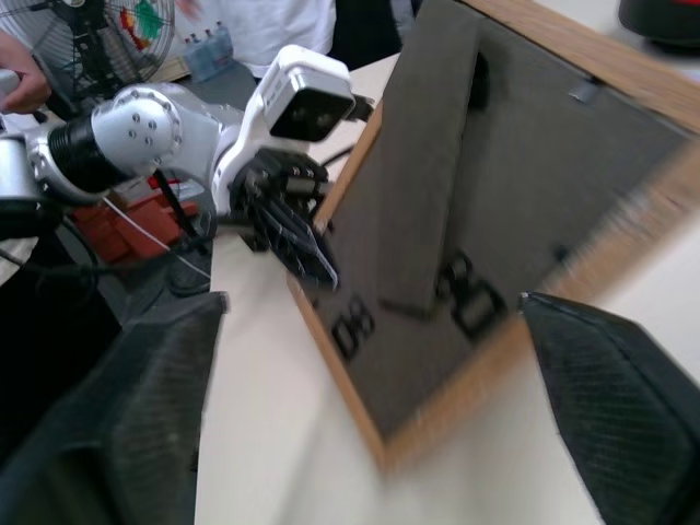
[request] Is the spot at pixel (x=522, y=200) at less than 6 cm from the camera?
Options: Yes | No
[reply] No
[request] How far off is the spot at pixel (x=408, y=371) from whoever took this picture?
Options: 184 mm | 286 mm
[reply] 184 mm
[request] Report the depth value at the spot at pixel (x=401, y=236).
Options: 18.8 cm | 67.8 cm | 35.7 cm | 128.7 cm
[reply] 18.8 cm
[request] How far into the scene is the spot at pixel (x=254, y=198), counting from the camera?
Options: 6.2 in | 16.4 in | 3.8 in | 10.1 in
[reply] 10.1 in
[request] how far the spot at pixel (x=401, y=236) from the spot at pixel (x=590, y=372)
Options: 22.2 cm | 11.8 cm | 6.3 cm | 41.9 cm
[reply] 11.8 cm
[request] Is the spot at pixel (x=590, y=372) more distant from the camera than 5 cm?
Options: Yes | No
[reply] Yes
